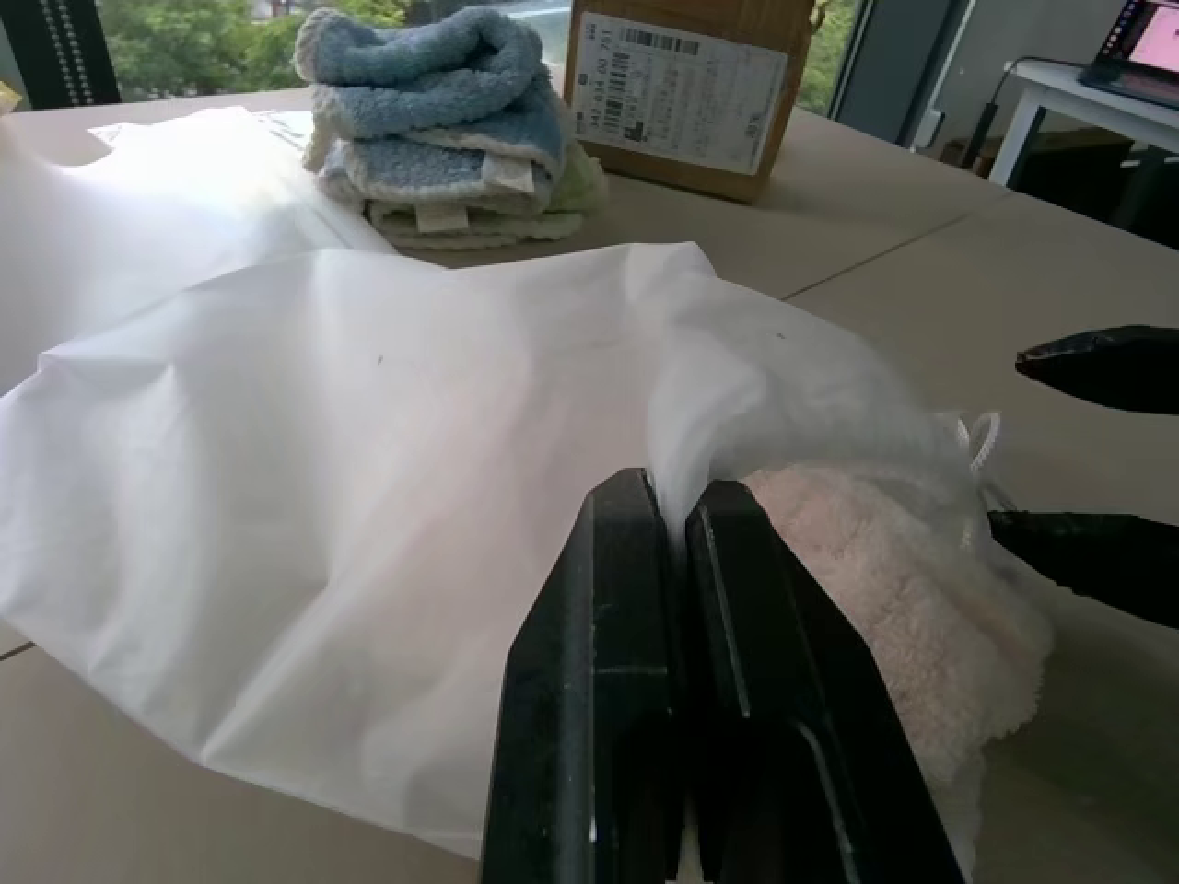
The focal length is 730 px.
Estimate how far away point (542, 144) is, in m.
0.348
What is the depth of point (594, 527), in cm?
7.6
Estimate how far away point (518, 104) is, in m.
0.358
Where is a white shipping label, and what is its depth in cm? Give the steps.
Pixel: (686, 96)
Edge pixels: (577, 73), (773, 115)
Size in the image = √((773 - 577)² + (115 - 73)²) = 200 px
Real size ≈ 12.2 cm
Distance = focal length · real size / size in the image = 730 · 12.2 / 200 = 44.5 cm
